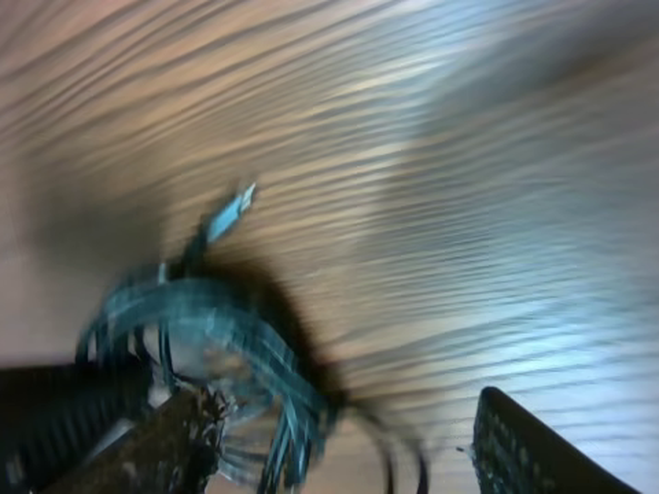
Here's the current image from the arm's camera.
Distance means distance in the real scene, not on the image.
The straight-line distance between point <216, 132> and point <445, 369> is 138 mm.
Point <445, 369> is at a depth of 190 mm.
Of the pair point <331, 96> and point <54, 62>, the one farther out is point <54, 62>.
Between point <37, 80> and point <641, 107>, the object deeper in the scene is point <37, 80>.
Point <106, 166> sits 213 mm from the camera.
